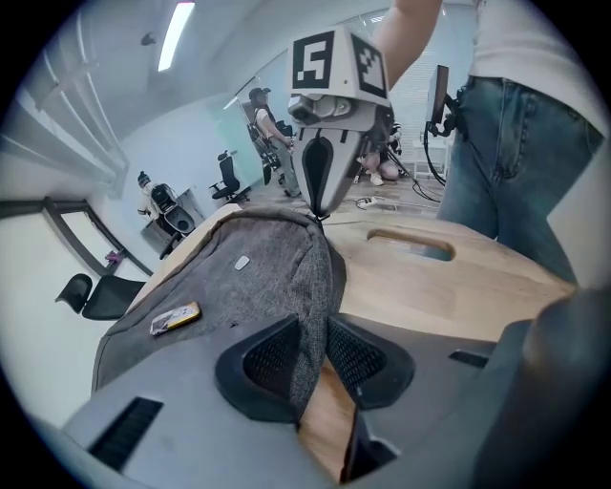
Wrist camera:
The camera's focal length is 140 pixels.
- Tell me the distance from the viewpoint to the surface at x=377, y=166. (in cm)
- 171.0 cm
- In three-dimensional space, how far apart are the surface at x=397, y=178 and the surface at x=270, y=274? (in cm)
- 220.1 cm
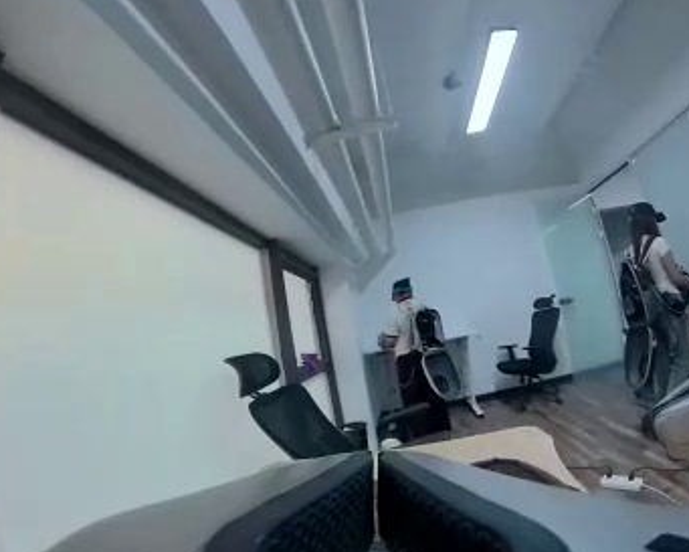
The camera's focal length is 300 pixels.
- Tell me the distance from the viewpoint to the surface at x=128, y=358. (in cm)
- 75.9 cm
- In three-dimensional space, how far apart are the surface at x=128, y=358 and the surface at x=429, y=27? (in cm)
- 266.6 cm
